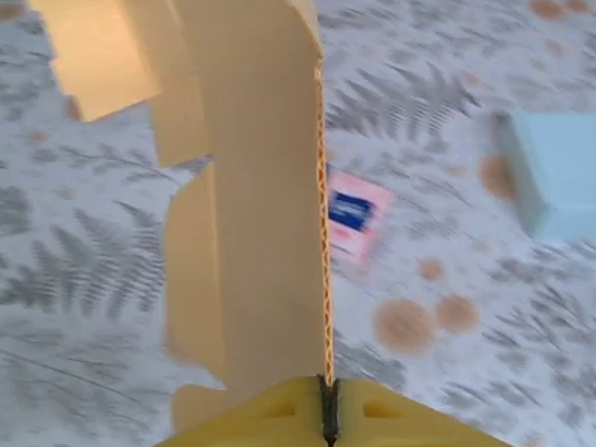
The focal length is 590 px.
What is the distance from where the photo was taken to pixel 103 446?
365 millimetres

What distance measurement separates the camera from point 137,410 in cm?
37.8

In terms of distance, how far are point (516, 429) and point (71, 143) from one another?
403 millimetres

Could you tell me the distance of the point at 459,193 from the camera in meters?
0.488

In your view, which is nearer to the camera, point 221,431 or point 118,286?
point 221,431

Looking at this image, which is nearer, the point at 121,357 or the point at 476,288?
the point at 121,357

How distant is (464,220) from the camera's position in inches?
18.65

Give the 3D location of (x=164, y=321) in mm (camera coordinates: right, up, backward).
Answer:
(-92, -68, -414)

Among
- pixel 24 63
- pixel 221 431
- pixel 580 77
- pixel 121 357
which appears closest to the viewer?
pixel 221 431

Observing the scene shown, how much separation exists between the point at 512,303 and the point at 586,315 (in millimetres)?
56

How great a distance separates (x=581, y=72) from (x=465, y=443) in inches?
23.95

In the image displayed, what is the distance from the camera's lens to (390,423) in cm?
7.5

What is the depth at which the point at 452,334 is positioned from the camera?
41.9 centimetres

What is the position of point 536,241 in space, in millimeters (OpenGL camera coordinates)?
(193, -15, -468)

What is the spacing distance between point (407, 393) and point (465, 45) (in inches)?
14.71

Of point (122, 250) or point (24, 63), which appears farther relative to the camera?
point (24, 63)

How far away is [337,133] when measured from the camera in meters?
0.517

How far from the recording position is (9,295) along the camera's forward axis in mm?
415

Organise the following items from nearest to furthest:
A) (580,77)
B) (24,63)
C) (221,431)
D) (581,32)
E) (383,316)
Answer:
(221,431) → (383,316) → (24,63) → (580,77) → (581,32)

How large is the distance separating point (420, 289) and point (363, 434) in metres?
0.375

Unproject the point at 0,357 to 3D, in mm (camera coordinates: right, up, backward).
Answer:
(-193, -87, -391)

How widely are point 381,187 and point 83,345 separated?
9.44 inches

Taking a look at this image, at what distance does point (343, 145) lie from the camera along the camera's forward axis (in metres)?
0.510
